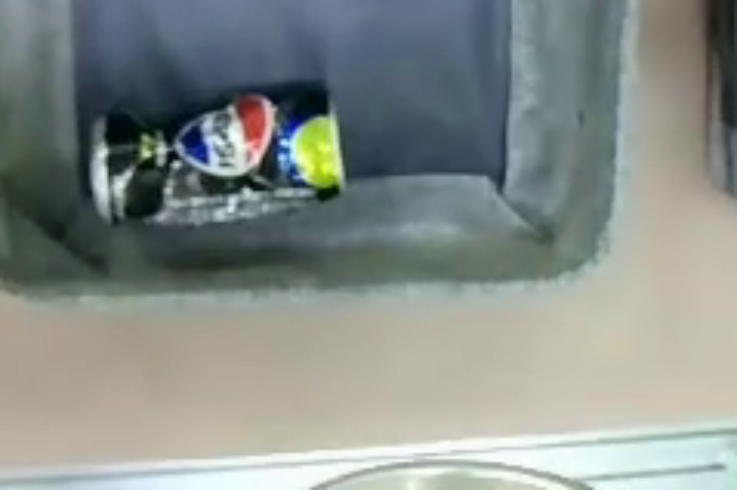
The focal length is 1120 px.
- Need to know how long the dark printed can @ (254,158) is before moving on.
- about 110 millimeters
- Find the true width of the dark printed can @ (254,158).
- about 49 millimeters
- What's the camera's distance to the dark printed can @ (254,158)?
- about 482 millimeters
